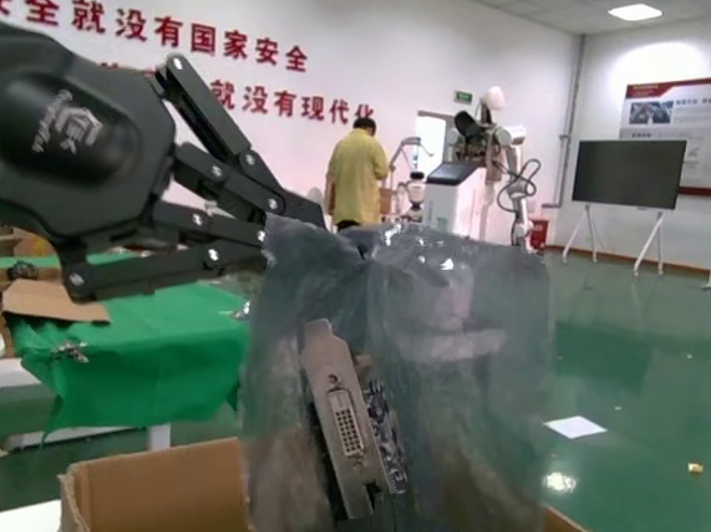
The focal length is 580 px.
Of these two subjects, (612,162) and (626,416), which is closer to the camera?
(626,416)

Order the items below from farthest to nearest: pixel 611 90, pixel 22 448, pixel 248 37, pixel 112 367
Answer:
pixel 611 90, pixel 248 37, pixel 22 448, pixel 112 367

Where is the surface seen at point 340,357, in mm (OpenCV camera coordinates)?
(-4, 26, 163)

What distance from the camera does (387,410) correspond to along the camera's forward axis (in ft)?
0.526

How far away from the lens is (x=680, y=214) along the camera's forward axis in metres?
6.620

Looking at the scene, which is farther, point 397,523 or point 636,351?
point 636,351

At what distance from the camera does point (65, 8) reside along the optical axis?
5149 millimetres

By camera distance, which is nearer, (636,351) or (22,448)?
(22,448)

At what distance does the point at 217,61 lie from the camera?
581.5cm

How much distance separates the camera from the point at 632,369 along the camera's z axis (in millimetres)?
3514

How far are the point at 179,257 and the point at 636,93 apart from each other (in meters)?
8.037

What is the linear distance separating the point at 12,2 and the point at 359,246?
6.008 meters

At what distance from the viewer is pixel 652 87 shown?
7.005 meters

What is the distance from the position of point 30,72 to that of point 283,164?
6265 millimetres

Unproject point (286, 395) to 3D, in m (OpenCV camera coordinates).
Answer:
(-0.020, 0.038, 0.165)

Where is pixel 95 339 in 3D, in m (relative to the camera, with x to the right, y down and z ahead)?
(-0.500, 0.142, 1.103)

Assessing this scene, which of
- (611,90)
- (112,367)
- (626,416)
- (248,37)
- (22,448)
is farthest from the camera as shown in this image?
(611,90)

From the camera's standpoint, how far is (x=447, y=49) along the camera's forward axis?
704.6 centimetres

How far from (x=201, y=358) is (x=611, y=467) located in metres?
1.877

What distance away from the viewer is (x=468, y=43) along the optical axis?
7.173m

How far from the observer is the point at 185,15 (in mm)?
5611

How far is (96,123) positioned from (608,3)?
7.719m

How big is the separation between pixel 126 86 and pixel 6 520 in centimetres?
60.0
